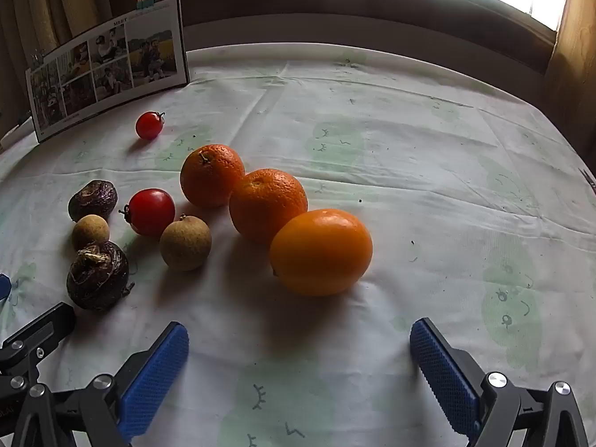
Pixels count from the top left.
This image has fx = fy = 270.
Operator: In pixel coordinates, is x of the small brown kiwi at (x=91, y=230) minus x of the smooth orange fruit at (x=322, y=252) positive or negative?
Robot: negative
Operator: If the small brown kiwi at (x=91, y=230) and the smooth orange fruit at (x=322, y=252) were both pushed leftward across the camera's view, which of the smooth orange fruit at (x=322, y=252) or the small brown kiwi at (x=91, y=230) would be in the lead?
Robot: the small brown kiwi
